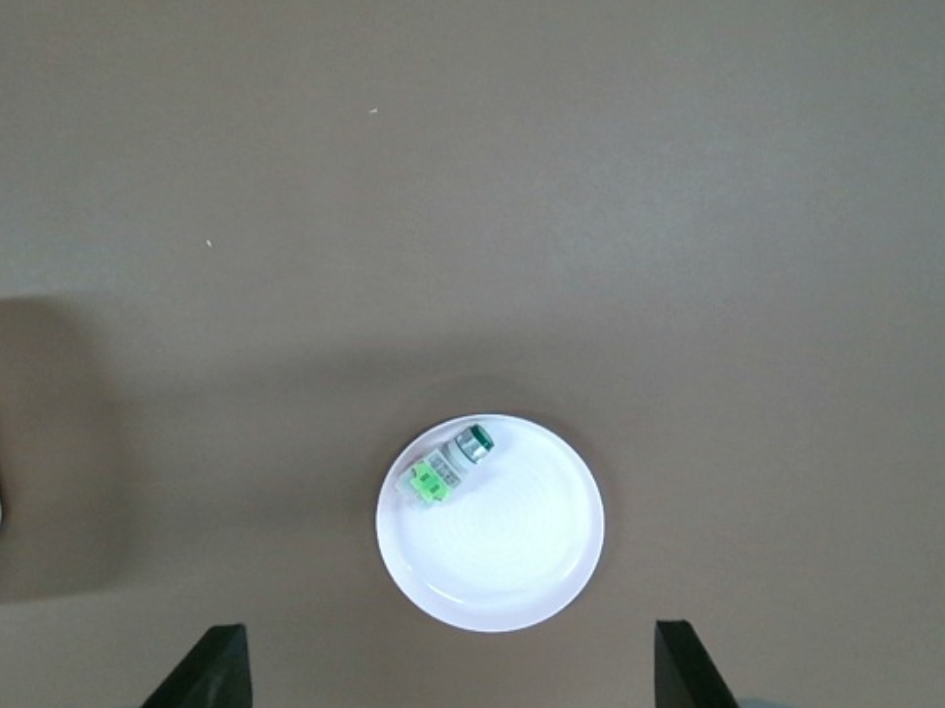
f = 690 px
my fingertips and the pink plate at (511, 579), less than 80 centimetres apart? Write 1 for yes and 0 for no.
1
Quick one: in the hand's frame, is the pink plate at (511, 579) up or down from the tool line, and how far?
14.9 centimetres down
